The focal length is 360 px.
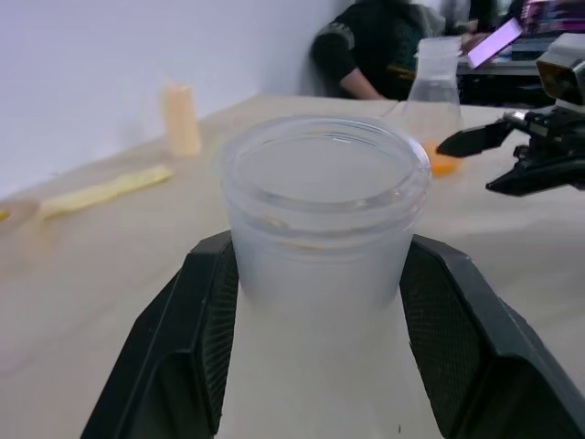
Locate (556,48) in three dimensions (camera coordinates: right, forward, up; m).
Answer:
(0.200, 0.267, 0.130)

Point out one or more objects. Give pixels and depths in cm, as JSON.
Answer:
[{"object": "frosted bottle", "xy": [324, 214], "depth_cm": 7.0}]

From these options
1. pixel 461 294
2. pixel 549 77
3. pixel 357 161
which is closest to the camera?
pixel 461 294

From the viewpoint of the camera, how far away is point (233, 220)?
8.2 centimetres

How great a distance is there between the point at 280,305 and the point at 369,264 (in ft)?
0.079

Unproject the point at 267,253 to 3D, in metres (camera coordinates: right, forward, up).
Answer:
(-0.005, 0.078, -0.007)

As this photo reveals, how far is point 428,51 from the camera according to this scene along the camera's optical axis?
436 millimetres

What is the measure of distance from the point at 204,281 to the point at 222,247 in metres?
0.014

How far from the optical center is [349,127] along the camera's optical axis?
0.333 ft

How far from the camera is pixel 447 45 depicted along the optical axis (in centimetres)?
42.6

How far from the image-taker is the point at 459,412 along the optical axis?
6.5 centimetres

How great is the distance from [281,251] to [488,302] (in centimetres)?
4.0

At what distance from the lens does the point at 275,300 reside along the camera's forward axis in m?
0.086

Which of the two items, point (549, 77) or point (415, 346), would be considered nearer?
point (415, 346)

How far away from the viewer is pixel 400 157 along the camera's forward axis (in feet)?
0.297

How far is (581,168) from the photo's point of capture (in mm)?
262
